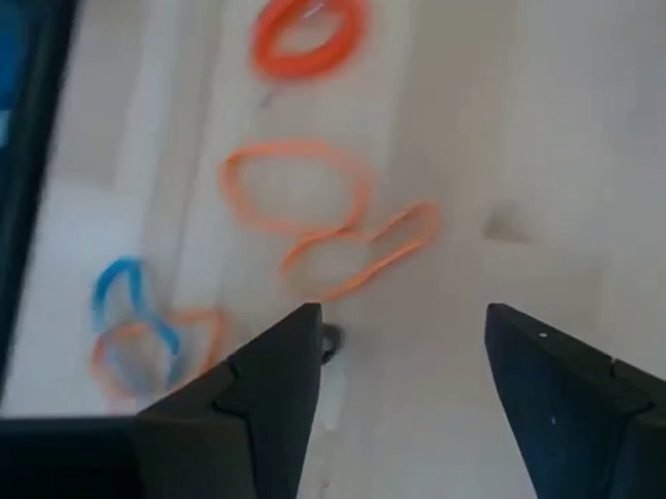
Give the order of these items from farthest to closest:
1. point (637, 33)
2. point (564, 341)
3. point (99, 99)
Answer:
point (99, 99) → point (637, 33) → point (564, 341)

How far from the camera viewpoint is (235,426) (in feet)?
0.179

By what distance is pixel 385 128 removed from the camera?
0.655 feet

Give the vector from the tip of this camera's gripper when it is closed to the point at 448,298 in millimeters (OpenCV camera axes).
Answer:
(30, 3, 80)

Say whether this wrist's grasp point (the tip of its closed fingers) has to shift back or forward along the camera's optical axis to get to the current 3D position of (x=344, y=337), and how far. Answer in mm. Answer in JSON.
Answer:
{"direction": "forward", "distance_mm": 92}

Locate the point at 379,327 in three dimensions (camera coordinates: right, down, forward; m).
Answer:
(0.021, 0.034, 0.196)

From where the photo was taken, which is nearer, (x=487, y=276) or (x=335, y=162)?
(x=487, y=276)

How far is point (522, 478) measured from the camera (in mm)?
176

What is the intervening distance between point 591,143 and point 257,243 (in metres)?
0.151

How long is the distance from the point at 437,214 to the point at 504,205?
0.028 metres

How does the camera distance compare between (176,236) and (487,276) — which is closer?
(487,276)

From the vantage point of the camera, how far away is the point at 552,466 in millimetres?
75

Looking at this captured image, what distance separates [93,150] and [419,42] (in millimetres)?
176

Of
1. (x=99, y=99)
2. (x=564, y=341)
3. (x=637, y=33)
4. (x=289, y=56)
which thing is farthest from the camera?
(x=99, y=99)

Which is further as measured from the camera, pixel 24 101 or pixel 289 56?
pixel 24 101

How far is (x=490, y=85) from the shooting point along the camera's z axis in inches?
7.36

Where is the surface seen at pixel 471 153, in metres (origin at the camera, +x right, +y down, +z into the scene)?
(0.059, -0.041, 0.188)

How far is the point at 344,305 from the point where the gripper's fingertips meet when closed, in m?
0.094

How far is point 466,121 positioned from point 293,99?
8.1 centimetres

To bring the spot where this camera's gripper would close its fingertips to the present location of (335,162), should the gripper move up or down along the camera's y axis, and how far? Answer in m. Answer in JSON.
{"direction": "up", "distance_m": 0.057}

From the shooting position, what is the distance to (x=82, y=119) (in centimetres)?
24.9

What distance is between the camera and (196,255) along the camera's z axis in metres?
0.224

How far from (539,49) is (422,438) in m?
0.172

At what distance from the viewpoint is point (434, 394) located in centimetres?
18.8

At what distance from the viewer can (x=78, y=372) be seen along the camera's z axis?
0.793 feet

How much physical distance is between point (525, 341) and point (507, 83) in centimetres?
13.9

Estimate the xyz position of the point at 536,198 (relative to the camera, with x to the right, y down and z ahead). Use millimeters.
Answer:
(84, -21, 179)
